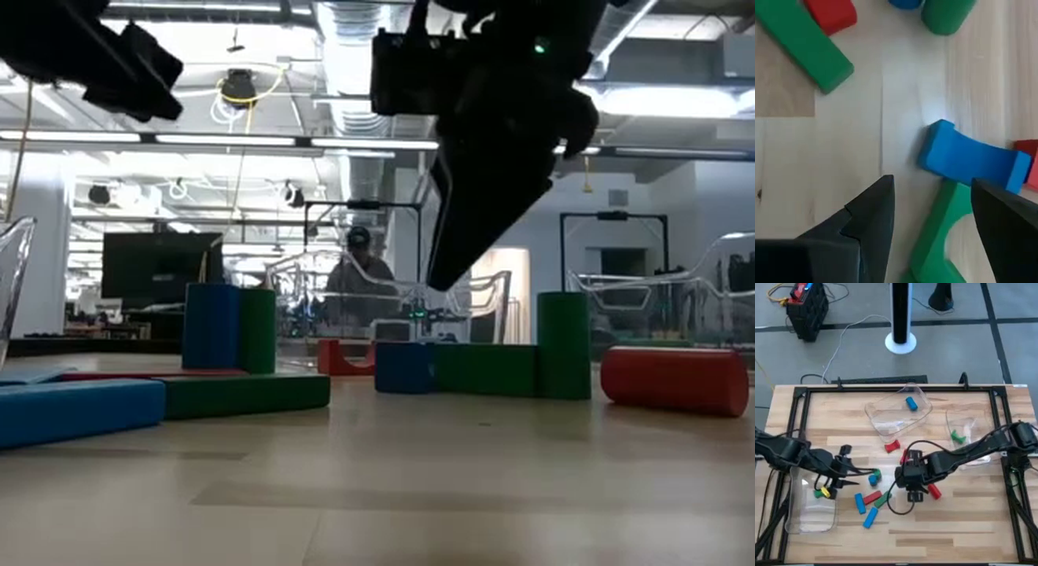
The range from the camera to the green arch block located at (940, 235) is 14.5cm.
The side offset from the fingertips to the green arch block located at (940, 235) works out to 0.5cm to the right.
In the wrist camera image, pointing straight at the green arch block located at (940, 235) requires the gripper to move down.
